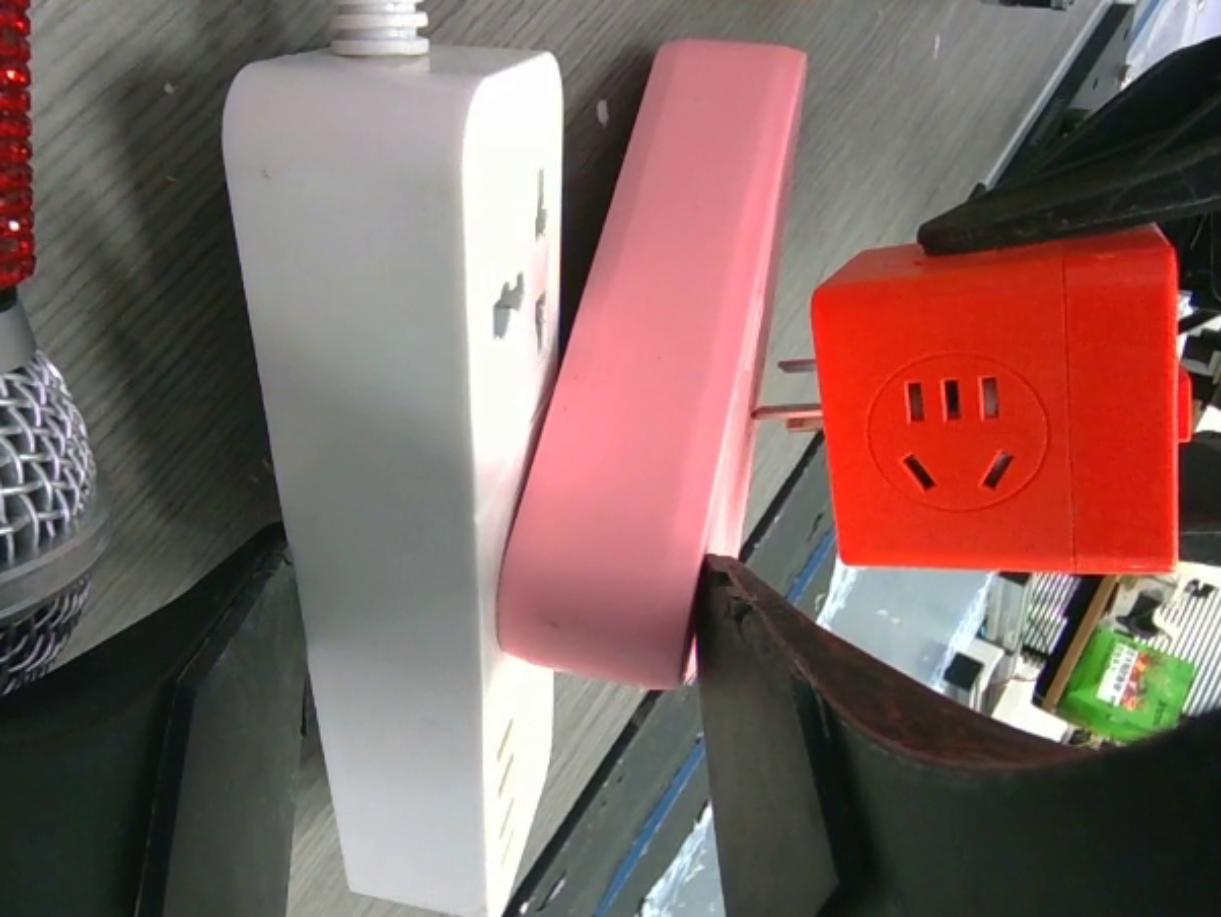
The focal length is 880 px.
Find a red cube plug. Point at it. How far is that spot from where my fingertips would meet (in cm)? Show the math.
Where the fingertips would meet: at (512, 564), depth ≈ 14.9 cm
Red cube plug: at (1000, 374), depth ≈ 15.8 cm
Ahead = object depth - fingertip depth = 15.8 - 14.9 = 0.9 cm
Right of the fingertips ≈ 8.8 cm
Down from the fingertips ≈ -3.3 cm
Straight-line distance = √(ahead² + right² + down²) = √(0.9² + 8.8² + (-3.3)²) = 9.4 cm
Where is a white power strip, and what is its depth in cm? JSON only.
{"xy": [390, 151], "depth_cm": 9.9}
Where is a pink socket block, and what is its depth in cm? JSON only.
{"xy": [641, 465], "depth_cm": 13.9}
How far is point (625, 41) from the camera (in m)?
0.18
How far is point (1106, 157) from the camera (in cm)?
18.3
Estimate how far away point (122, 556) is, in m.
0.14
